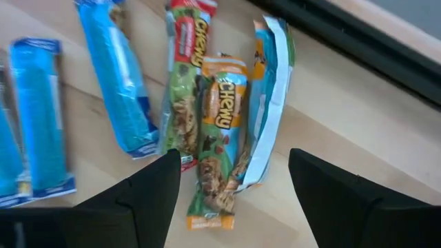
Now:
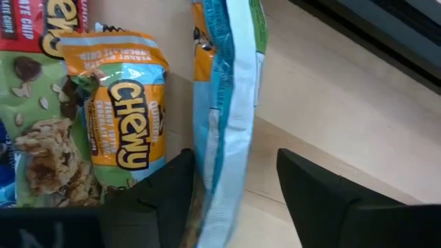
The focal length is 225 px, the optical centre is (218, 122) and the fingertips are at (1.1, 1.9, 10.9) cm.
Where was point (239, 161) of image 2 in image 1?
[275, 122]
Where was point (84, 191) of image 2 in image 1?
[193, 139]
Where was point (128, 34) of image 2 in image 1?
[232, 58]
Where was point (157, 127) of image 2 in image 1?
[238, 108]
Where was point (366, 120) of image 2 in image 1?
[362, 111]
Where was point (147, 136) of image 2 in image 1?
[232, 111]
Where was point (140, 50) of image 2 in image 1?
[236, 67]
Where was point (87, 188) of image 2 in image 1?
[195, 138]
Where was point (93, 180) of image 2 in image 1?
[197, 134]
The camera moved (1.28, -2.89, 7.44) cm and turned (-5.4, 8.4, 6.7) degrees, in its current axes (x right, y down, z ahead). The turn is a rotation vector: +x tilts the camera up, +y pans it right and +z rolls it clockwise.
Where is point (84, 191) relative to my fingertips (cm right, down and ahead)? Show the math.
Match in image 1: (193, 139)
Lens distortion: small
Without the rotation = (193, 139) rotated by (5.4, -8.4, -6.7) degrees = (160, 123)
Parallax in x = 160 − 84 = 76 px
Pixels from centre = 160 − 218 = -58 px
Depth = (focal length × move right − pixels from centre × move ahead) ÷ parallax = (225 × 1.28 − (-58) × 7.44) ÷ 76 = (288 − (-431.52)) ÷ 76 = 719.52 ÷ 76 = 9.5 cm
Right of the camera = (x − centre x) × depth ÷ focal length = (84 − 218) × 9.5 ÷ 225 = -5.7 cm
Down from the camera = (y − centre y) × depth ÷ focal length = (191 − 122) × 9.5 ÷ 225 = 2.9 cm
From the fingertips = (right, down, depth) − fingertips = (-5.7, 2.9, 9.5) − (1.1, 1.9, 10.9) = (-6.8, 1.0, -1.4) cm
Between the fingers? no
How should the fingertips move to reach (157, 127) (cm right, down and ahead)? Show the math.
Match in image 1: (238, 108)
Lens distortion: small
Without the rotation = (238, 108) rotated by (5.4, -8.4, -6.7) degrees = (202, 86)
Parallax in x = 202 − 157 = 45 px
Pixels from centre = 202 − 218 = -16 px
Depth = (focal length × move right − pixels from centre × move ahead) ÷ parallax = (225 × 1.28 − (-16) × 7.44) ÷ 45 = (288 − (-119.04)) ÷ 45 = 407.04 ÷ 45 = 9.0 cm
Right of the camera = (x − centre x) × depth ÷ focal length = (157 − 218) × 9.0 ÷ 225 = -2.4 cm
Down from the camera = (y − centre y) × depth ÷ focal length = (127 − 122) × 9.0 ÷ 225 = 0.2 cm
From the fingertips = (right, down, depth) − fingertips = (-2.4, 0.2, 9.0) − (1.1, 1.9, 10.9) = (-3.5, -1.7, -1.9) cm
Between the fingers? no
